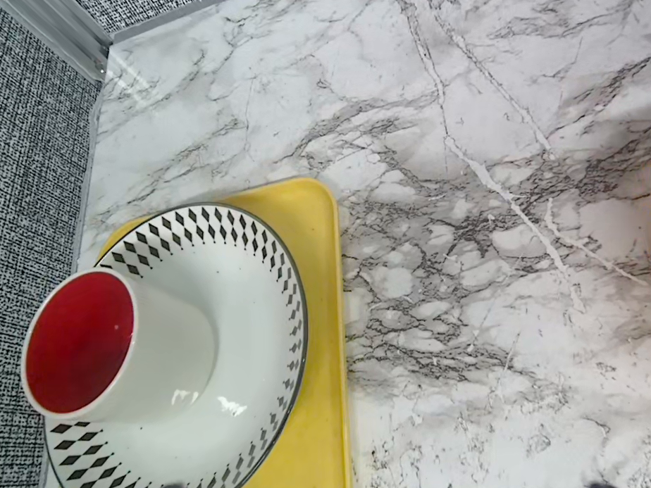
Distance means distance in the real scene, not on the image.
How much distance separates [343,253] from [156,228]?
143 mm

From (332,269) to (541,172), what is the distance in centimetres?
15.7

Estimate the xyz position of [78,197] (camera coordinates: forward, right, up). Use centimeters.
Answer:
(53.8, -25.9, 4.6)

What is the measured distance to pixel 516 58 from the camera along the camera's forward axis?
0.343 m

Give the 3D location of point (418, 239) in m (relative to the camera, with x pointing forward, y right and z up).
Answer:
(0.325, 0.067, 0.003)

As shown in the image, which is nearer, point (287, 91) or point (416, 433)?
point (416, 433)

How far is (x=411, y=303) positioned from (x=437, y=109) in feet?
0.470

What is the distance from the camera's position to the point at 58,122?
0.536 m

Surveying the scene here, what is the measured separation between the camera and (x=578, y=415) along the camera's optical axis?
25.3 cm

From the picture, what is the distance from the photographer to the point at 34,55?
0.527 metres

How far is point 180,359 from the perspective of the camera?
30.9 cm

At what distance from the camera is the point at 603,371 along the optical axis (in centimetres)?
25.5

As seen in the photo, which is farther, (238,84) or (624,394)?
(238,84)

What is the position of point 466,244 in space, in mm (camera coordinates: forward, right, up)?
(310, 97, 0)

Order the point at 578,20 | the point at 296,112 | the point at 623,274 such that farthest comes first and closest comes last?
the point at 296,112 → the point at 578,20 → the point at 623,274

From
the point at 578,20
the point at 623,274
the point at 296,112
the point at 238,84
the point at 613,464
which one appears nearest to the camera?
the point at 613,464

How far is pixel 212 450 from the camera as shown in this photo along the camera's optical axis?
31.8cm

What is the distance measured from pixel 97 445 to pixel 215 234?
0.502 ft

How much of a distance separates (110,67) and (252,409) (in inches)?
15.06

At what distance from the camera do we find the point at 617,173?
0.287 meters

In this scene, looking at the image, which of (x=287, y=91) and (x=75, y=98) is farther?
(x=75, y=98)

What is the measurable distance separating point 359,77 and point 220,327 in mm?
218

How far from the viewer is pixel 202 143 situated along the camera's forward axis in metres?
0.433
